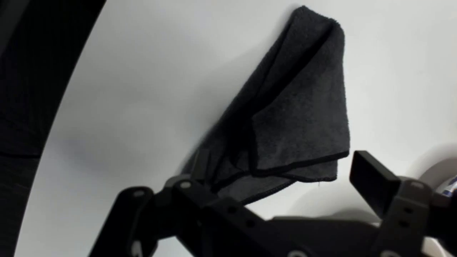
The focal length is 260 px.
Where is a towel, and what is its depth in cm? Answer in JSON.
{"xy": [275, 142], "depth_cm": 20.5}
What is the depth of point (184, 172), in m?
0.247
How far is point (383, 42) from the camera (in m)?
0.281
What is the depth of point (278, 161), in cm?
21.0
